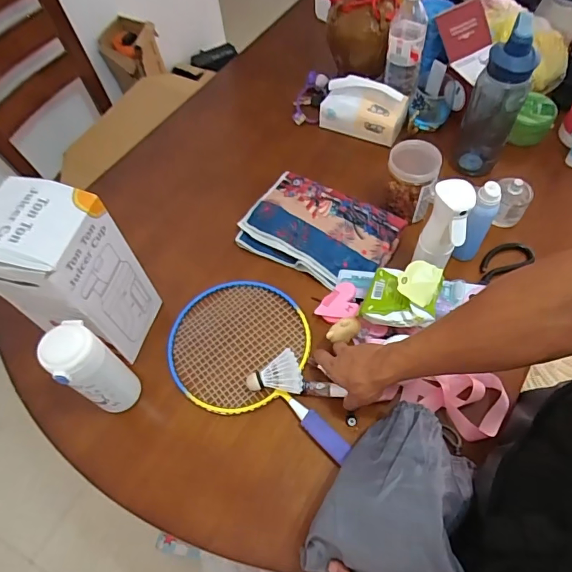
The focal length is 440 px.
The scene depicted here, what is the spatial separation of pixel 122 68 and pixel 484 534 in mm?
1613

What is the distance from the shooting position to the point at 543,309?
35.5 cm

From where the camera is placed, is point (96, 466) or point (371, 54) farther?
point (371, 54)

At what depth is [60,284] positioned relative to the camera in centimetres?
49.9

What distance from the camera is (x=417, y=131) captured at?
94.2 centimetres

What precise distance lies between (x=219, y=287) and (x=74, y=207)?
0.28 meters

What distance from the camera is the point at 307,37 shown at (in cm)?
113.4

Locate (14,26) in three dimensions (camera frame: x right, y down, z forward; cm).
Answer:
(-66.4, -63.2, 117.2)

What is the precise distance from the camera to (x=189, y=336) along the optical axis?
70.9 centimetres

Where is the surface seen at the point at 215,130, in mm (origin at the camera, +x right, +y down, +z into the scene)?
(-142, -311, 928)

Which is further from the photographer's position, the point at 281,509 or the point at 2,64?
the point at 2,64

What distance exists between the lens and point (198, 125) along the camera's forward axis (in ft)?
3.03

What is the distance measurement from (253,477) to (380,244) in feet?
1.41

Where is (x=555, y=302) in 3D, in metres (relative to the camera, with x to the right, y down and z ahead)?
(0.219, 0.014, 0.348)

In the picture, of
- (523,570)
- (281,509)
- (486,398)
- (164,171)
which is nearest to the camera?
(523,570)

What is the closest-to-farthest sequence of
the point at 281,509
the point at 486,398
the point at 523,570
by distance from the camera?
the point at 523,570 → the point at 281,509 → the point at 486,398

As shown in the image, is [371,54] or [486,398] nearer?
[486,398]

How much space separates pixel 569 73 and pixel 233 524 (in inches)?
42.93

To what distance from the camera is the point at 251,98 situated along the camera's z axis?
971 millimetres

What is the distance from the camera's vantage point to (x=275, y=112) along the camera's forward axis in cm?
96.6

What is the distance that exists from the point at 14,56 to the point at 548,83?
1275mm

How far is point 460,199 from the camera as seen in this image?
58.0cm

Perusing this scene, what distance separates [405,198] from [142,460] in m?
0.59
